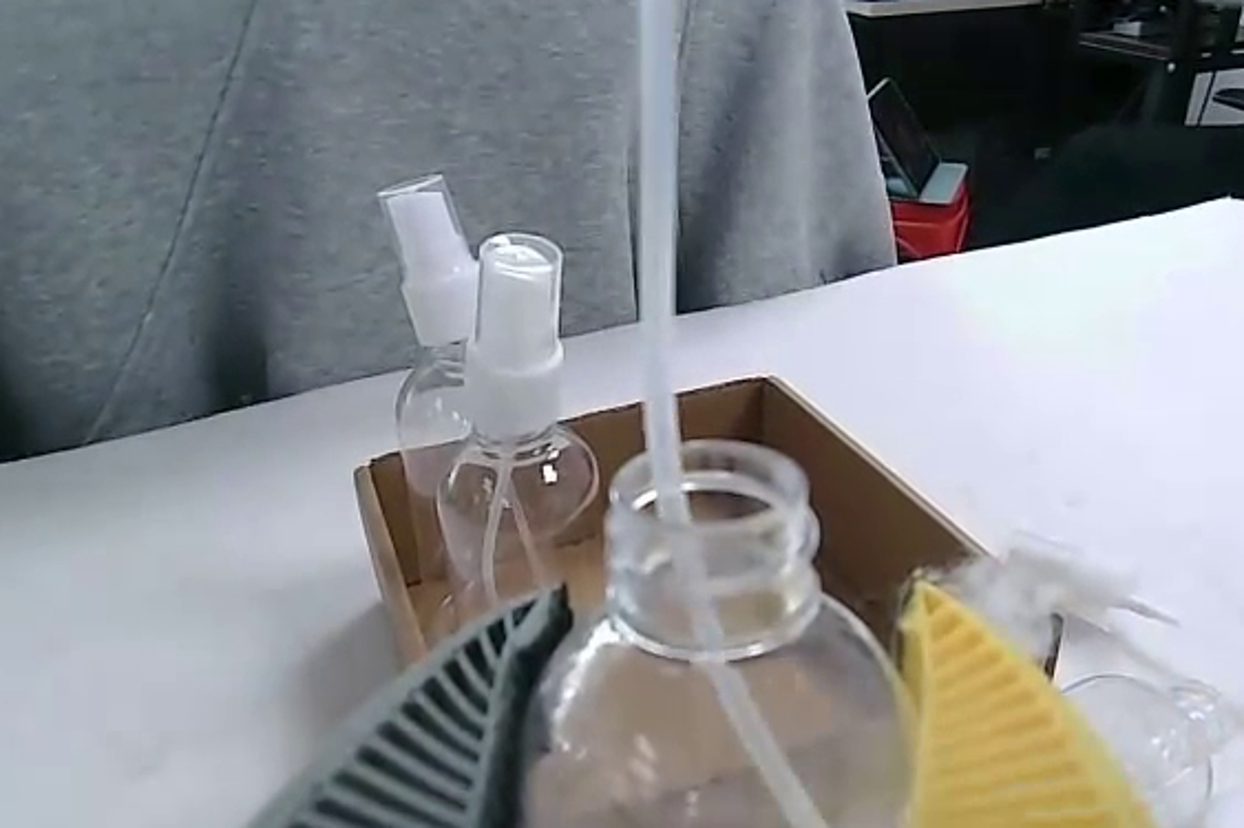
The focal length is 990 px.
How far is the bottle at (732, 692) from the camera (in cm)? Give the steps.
True size ≈ 3.9 cm
Edge pixels: (538, 692), (900, 692)
Size in pixels = 900 − 538 = 362 px
Depth = focal length × true size / size in pixels = 990 × 3.9 / 362 = 10.7 cm
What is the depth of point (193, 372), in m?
0.488
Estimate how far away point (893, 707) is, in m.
0.106
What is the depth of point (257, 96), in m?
0.431
